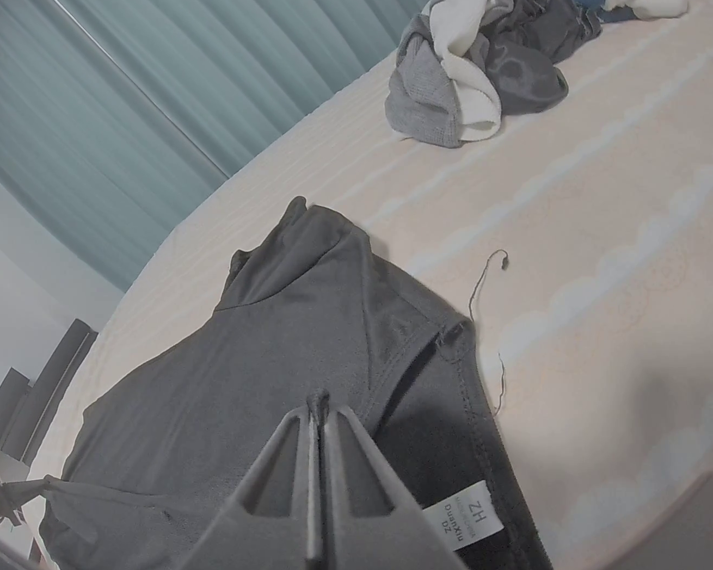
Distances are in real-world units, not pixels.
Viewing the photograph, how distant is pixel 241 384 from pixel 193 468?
0.071 meters

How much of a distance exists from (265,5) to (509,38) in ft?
4.462

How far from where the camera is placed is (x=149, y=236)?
1.696 metres

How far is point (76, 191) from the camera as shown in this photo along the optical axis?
1.330 meters

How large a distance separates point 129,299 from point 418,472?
109.6 cm

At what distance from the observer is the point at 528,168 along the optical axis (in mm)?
176

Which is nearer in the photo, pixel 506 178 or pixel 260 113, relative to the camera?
pixel 506 178

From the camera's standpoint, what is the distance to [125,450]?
0.215 meters

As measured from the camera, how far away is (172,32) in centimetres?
86.2

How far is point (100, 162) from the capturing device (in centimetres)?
124.9

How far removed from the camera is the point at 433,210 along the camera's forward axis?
0.689ft

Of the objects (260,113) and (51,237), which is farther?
(51,237)

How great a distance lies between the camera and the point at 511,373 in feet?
0.377

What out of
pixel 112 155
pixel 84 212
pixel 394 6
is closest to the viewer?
pixel 394 6

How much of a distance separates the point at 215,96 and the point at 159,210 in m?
0.882

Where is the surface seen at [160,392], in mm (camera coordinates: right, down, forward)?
(-205, 121, 248)

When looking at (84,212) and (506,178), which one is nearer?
(506,178)

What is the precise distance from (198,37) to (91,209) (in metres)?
1.476

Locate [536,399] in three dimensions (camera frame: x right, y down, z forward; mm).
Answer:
(73, 46, 102)

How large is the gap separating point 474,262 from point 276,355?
0.142m

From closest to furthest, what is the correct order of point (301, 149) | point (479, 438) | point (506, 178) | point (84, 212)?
point (479, 438)
point (506, 178)
point (301, 149)
point (84, 212)

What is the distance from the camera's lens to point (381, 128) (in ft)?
1.278

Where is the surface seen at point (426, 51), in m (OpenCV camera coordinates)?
(0.083, -0.241, 0.239)
